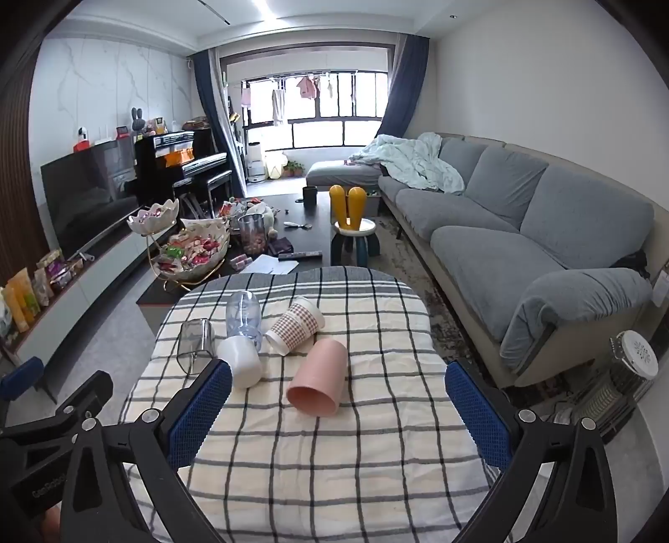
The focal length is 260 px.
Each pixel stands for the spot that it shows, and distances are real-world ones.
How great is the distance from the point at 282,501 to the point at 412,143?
113.58 inches

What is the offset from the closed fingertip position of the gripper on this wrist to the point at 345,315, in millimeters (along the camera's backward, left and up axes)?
(-397, -14, -21)

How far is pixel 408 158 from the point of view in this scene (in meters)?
2.229

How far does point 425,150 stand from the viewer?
223.2 centimetres

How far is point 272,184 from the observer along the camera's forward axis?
12.858 ft

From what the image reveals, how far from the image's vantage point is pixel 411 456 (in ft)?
0.929

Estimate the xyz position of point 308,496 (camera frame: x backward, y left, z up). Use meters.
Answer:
(-0.240, 0.037, -0.260)

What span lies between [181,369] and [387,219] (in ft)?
7.372

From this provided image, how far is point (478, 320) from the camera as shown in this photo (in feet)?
2.734

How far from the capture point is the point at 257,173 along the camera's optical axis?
4.358 metres

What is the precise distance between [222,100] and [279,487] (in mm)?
3864

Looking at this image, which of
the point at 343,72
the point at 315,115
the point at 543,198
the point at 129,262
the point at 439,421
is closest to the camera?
the point at 439,421

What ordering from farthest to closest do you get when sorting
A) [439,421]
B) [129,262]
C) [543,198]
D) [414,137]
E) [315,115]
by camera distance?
[315,115] > [414,137] > [129,262] > [543,198] > [439,421]

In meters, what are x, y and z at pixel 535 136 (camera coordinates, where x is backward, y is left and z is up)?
(-1.193, -1.408, 1.082)

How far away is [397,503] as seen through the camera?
8.96 inches

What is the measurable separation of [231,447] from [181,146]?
122.19 inches

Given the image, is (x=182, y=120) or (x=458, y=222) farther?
(x=182, y=120)

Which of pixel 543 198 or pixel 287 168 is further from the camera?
pixel 287 168

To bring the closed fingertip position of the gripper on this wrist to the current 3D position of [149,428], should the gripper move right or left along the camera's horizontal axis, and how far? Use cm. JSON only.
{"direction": "left", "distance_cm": 5.9}

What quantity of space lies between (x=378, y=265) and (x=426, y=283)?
0.344 meters

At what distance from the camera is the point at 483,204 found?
154.6 centimetres

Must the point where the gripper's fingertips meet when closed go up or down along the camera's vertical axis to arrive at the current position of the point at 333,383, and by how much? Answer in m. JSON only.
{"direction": "down", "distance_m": 0.091}

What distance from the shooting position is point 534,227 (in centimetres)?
108.2

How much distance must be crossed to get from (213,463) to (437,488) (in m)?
0.302

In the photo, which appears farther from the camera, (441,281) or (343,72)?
(343,72)

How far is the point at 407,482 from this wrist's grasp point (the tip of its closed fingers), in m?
0.261

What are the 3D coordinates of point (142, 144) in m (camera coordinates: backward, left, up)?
(-1.602, 1.837, 1.342)
